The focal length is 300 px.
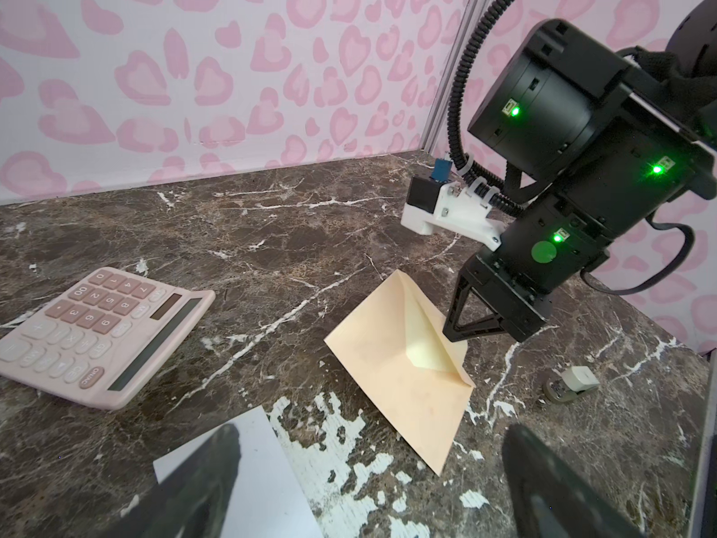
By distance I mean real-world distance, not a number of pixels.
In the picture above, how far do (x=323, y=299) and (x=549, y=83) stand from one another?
304 mm

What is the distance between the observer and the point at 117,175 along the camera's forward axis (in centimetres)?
46.6

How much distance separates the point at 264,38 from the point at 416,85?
0.38 metres

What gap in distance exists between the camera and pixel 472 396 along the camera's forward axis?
0.34 m

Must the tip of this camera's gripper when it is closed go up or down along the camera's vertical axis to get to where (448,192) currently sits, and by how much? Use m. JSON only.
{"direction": "up", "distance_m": 0.112}

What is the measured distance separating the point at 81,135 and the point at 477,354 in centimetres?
58.9

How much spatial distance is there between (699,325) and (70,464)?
0.89m

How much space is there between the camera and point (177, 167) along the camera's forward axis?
1.665 feet

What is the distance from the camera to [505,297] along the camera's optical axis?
20.9 cm

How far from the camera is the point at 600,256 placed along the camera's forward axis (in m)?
0.20

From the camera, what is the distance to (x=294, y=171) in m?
0.58

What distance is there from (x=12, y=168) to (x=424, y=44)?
72.1cm

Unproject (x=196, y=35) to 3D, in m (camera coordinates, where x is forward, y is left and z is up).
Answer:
(0.423, 0.222, 0.301)

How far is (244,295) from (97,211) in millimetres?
229

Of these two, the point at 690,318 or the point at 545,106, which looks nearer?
the point at 545,106

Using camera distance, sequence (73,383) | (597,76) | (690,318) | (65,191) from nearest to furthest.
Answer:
(597,76) < (73,383) < (65,191) < (690,318)

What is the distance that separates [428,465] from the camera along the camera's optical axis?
0.28m

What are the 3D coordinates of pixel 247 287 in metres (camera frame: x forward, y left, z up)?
(0.378, 0.137, -0.022)

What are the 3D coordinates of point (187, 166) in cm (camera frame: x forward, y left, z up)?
(51.6, 28.6, 16.1)

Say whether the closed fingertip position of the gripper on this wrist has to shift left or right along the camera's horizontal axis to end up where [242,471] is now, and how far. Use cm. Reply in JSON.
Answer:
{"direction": "left", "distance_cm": 9.7}

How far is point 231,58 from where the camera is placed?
461 mm

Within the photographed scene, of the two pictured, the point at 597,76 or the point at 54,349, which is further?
the point at 54,349

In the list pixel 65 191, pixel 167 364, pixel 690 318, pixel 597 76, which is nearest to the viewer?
pixel 597 76

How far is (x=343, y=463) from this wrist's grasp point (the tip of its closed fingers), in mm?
210

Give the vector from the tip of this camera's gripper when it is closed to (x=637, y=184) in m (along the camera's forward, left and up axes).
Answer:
(0.074, -0.159, 0.097)

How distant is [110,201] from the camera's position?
16.68 inches

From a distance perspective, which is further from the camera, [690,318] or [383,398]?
[690,318]
